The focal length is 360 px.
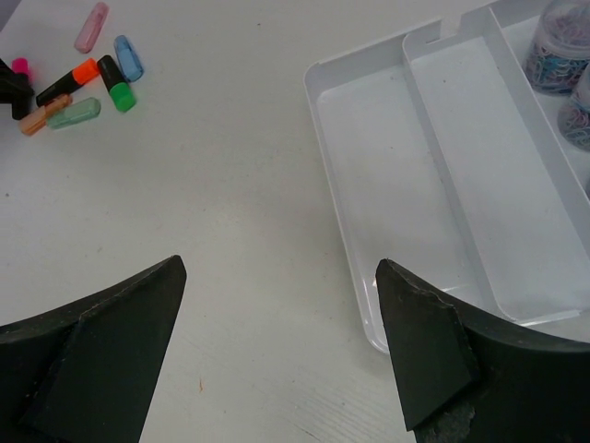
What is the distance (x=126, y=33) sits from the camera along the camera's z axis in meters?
0.515

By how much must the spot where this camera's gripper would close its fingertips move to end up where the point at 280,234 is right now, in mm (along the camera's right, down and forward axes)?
(-8, -9, 200)

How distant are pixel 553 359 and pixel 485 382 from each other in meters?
0.020

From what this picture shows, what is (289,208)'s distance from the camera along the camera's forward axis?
0.355 meters

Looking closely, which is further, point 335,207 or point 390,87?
point 390,87

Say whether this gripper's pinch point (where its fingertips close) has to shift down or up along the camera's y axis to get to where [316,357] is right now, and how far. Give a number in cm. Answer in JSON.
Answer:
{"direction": "down", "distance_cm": 9.4}

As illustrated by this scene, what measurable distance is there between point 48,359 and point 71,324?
0.038ft

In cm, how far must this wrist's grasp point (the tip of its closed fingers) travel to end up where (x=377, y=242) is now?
18.6

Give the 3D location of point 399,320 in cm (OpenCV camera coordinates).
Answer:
(3.5, 3.1, 12.0)

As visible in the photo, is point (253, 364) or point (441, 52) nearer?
point (253, 364)

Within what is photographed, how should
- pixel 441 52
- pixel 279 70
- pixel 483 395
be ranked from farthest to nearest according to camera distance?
pixel 279 70
pixel 441 52
pixel 483 395

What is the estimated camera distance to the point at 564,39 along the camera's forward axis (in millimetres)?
270

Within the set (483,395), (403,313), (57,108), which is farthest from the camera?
(57,108)

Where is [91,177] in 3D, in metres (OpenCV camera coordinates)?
(-0.256, -0.062, 0.451)

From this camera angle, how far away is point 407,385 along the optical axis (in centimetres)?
11.2

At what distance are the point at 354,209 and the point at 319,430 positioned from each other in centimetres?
18.9

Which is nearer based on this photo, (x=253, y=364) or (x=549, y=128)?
(x=549, y=128)

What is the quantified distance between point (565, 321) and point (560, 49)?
203 millimetres

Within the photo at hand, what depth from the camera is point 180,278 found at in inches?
5.84

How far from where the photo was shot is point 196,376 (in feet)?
1.094

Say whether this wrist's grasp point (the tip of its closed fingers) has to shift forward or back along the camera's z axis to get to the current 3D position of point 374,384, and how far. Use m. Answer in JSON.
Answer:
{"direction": "forward", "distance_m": 0.138}

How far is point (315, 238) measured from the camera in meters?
0.338

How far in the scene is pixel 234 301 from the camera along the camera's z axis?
34.4 centimetres

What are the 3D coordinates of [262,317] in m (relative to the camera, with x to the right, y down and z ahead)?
(-0.030, 0.083, 0.331)

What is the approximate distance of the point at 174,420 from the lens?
12.89 inches

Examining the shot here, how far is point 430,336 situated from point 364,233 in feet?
0.764

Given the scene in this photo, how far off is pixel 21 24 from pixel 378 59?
0.631m
